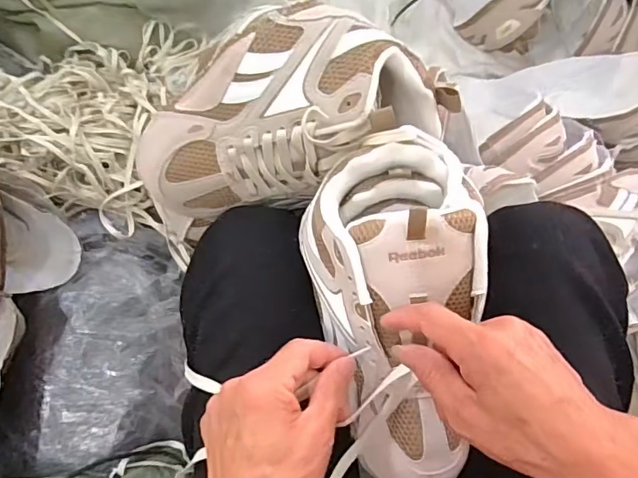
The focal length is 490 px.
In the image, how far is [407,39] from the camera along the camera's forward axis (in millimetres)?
930

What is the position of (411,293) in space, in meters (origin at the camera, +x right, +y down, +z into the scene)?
(0.058, 0.034, 0.301)

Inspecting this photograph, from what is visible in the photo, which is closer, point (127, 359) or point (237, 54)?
point (237, 54)

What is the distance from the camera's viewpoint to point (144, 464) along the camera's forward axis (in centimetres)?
61.1

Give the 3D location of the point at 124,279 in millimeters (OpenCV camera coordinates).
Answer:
(-277, 59, 699)

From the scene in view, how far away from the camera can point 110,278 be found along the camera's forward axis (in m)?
0.69

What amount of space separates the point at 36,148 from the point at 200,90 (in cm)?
46.6

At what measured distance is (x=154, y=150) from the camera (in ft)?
1.25

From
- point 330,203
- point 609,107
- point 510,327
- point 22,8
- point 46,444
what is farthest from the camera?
point 22,8

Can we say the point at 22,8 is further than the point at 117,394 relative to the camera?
Yes

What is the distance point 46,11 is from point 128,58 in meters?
0.15

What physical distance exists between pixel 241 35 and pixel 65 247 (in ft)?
1.58

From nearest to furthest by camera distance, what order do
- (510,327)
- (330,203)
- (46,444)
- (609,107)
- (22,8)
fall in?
(510,327) → (330,203) → (46,444) → (609,107) → (22,8)

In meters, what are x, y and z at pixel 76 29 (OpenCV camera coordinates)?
(-0.424, -0.367, 0.883)

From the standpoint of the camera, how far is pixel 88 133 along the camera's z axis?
28.69 inches

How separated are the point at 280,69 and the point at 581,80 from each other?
0.66 metres

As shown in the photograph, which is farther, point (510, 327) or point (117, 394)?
point (117, 394)

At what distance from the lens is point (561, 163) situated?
1.884 feet

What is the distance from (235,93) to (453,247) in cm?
19.0

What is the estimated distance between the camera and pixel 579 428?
0.22 metres

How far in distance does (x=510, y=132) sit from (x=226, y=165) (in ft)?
1.31

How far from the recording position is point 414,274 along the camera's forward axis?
0.975 feet

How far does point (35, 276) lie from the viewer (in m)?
0.67
